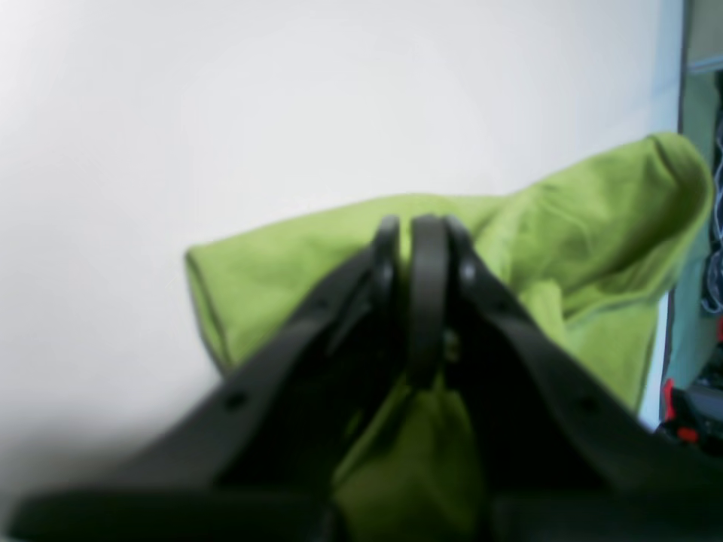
**what depth is the point at (x=517, y=518) at
a) 7 centimetres b) 2 centimetres c) 12 centimetres d) 4 centimetres**
d

**Give the depth of the point at (x=434, y=306) relative to the camera.
a) 36 centimetres b) 9 centimetres c) 23 centimetres d) 15 centimetres**
b

**Tell me the distance between the camera and the point at (x=218, y=406).
a) 4 centimetres b) 11 centimetres c) 6 centimetres d) 20 centimetres**
c

